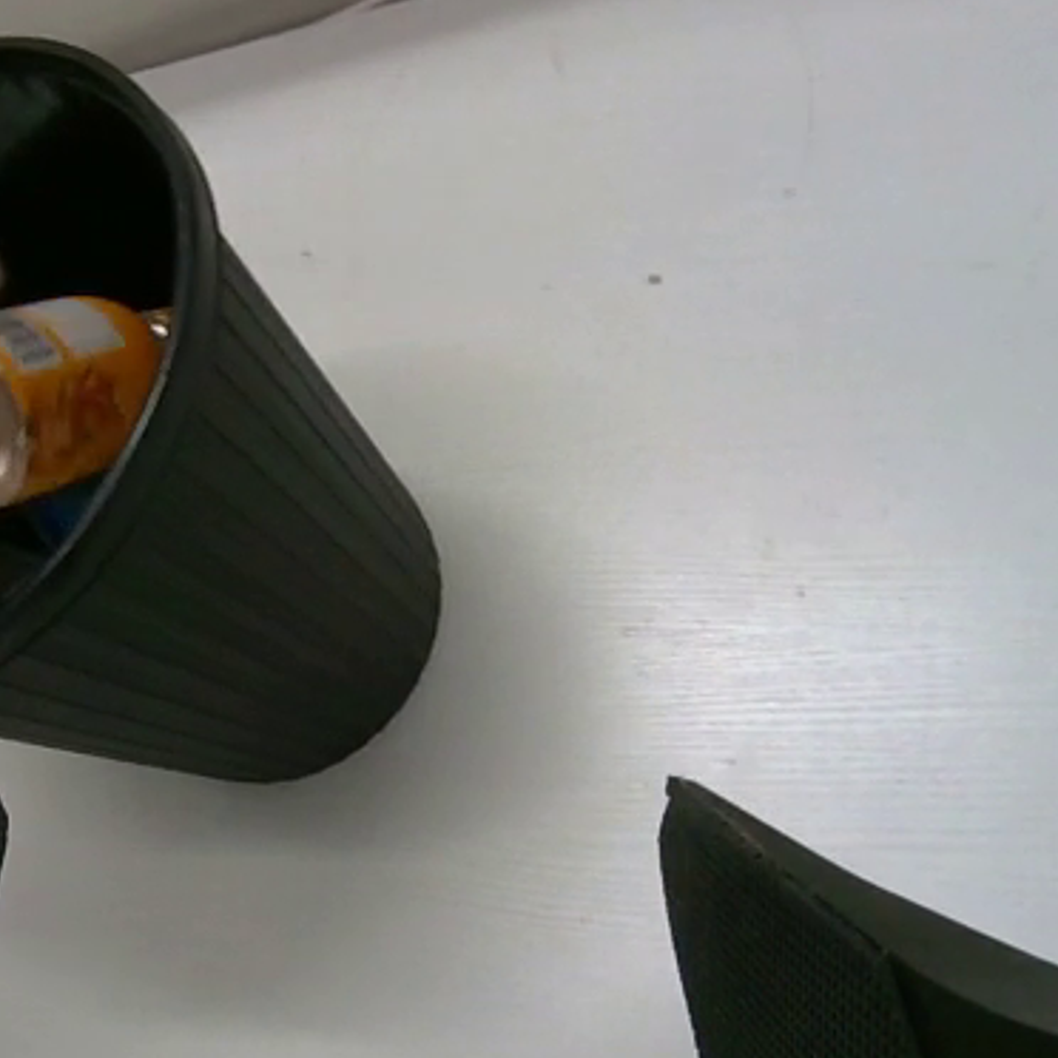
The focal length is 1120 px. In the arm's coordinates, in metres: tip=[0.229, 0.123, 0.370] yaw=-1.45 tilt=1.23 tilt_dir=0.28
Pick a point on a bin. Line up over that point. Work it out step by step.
Bin: at (234, 610)
Going straight down, the gripper lands at: (721, 960)
Error right in the picture: about -0.128 m
Error up in the picture: about 0.110 m
Picture right, in the arm's axes = (cos(yaw), sin(yaw)) = (cos(-1.45), sin(-1.45)) = (0.121, -0.993)
Picture up, in the arm's axes = (-sin(yaw), cos(yaw)) = (0.993, 0.121)
Move = error right * picture right + error up * picture up = -0.128 * (0.121, -0.993) + 0.110 * (0.993, 0.121) = (0.094, 0.140) m
Goal = tip + move = (0.229, 0.123) + (0.094, 0.140) = (0.323, 0.263) m
Distance to move = sqrt(0.094^2 + 0.140^2) = 0.169 m
Lined up already (within 0.02 m)? 0.169 >= 0.02, so no
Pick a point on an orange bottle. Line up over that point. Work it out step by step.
Orange bottle: at (21, 391)
Going straight down, the gripper lands at: (721, 960)
Error right in the picture: about -0.180 m
Error up in the picture: about 0.177 m
Picture right, in the arm's axes = (cos(yaw), sin(yaw)) = (cos(-1.45), sin(-1.45)) = (0.121, -0.993)
Picture up, in the arm's axes = (-sin(yaw), cos(yaw)) = (0.993, 0.121)
Move = error right * picture right + error up * picture up = -0.180 * (0.121, -0.993) + 0.177 * (0.993, 0.121) = (0.154, 0.200) m
Goal = tip + move = (0.229, 0.123) + (0.154, 0.200) = (0.383, 0.323) m
Distance to move = sqrt(0.154^2 + 0.200^2) = 0.252 m
Lined up already (within 0.02 m)? 0.252 >= 0.02, so no
